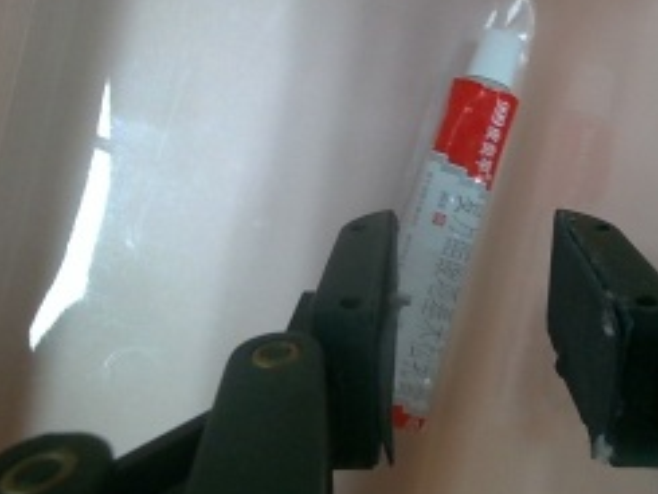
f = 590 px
deeper object, pixel (366, 229) vs the tube seen at (457, 224) ... tube seen at (457, 224)
pixel (345, 14) distance to camera (meters) ... 0.178
pixel (149, 275) or pixel (643, 463) nearer camera ... pixel (643, 463)
